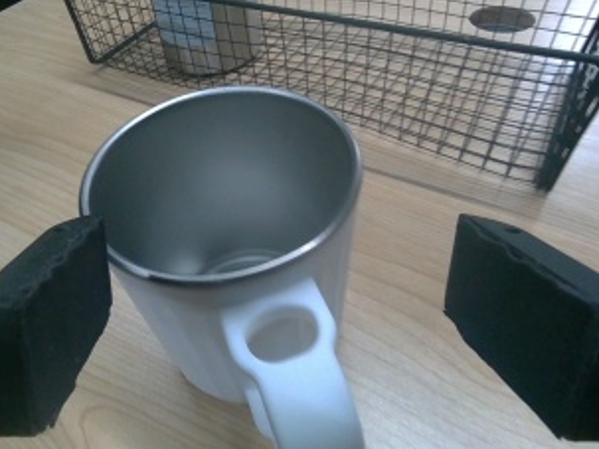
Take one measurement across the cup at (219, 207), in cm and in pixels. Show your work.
Real size ≈ 11.9 cm
Edge pixels: (219, 88), (221, 398)
Apparent size = √((221 − 219)² + (398 − 88)²) = 310 px
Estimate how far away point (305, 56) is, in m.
0.363
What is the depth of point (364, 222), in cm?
23.9
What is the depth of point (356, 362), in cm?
18.8
